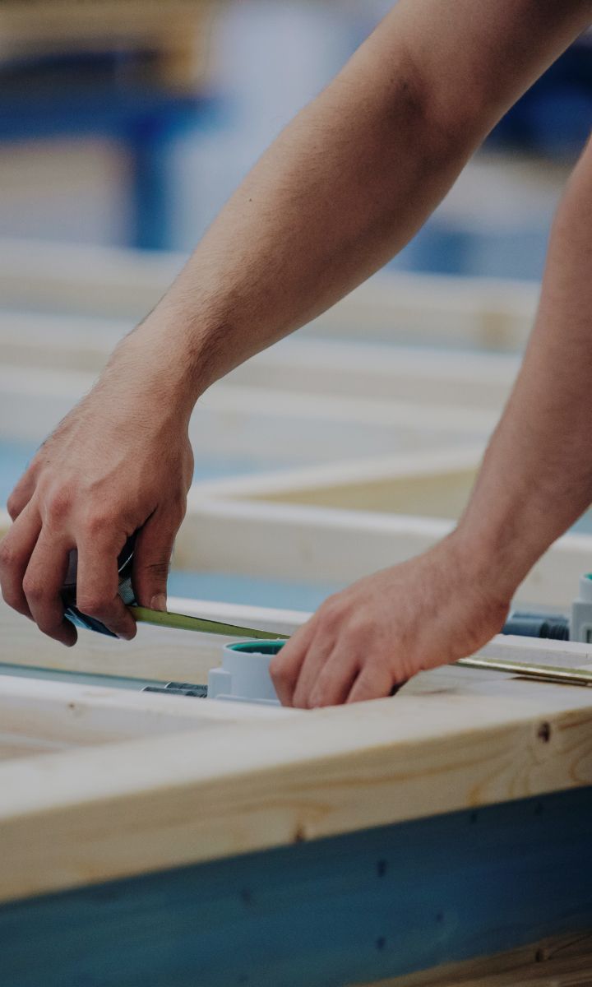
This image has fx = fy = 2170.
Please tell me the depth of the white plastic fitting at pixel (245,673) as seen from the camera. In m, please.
1.5
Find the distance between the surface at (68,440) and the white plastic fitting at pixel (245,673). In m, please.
0.2
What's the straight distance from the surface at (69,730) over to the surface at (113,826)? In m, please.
0.2
